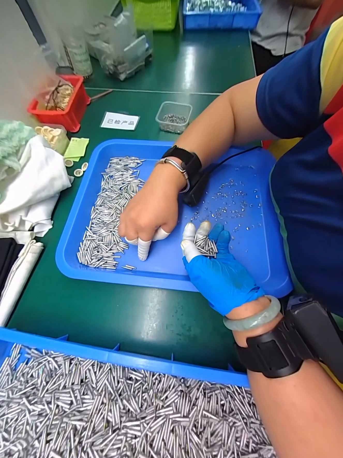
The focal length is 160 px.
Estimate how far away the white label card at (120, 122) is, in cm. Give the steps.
Endpoints: (103, 119), (137, 124)
Physical span ≈ 9.2 cm
Span in pixels = √((137 − 103)² + (124 − 119)²) = 34 px
Distance from the camera = focal length × physical span ÷ span in pixels = 160 × 9.2 ÷ 34 = 43.3 cm
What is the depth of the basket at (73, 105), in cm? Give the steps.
Endpoints: (71, 74), (52, 124)
Physical span ≈ 13.7 cm
Span in pixels = √((71 − 52)² + (124 − 74)²) = 53 px
Distance from the camera = focal length × physical span ÷ span in pixels = 160 × 13.7 ÷ 53 = 41.4 cm
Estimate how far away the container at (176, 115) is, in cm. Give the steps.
Endpoints: (156, 116), (188, 123)
Physical span ≈ 8.7 cm
Span in pixels = √((188 − 156)² + (123 − 116)²) = 33 px
Distance from the camera = focal length × physical span ÷ span in pixels = 160 × 8.7 ÷ 33 = 42.2 cm
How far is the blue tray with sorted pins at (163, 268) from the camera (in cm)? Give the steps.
Endpoints: (54, 256), (289, 273)
Physical span ≈ 45.7 cm
Span in pixels = √((289 − 54)² + (273 − 256)²) = 236 px
Distance from the camera = focal length × physical span ÷ span in pixels = 160 × 45.7 ÷ 236 = 31.0 cm
